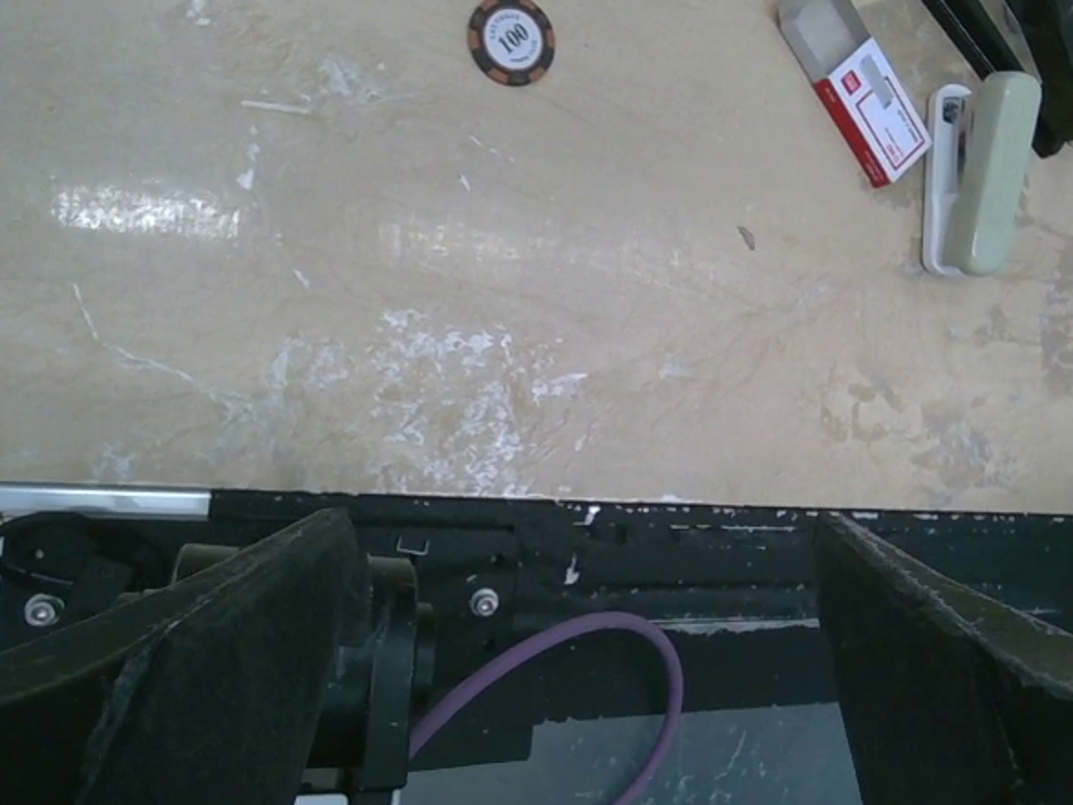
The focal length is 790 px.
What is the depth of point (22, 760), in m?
0.064
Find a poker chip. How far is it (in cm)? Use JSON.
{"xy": [507, 26], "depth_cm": 35.0}
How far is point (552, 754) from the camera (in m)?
0.388
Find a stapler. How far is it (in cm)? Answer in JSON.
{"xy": [1061, 68], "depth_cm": 42.4}
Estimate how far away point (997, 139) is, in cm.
40.2
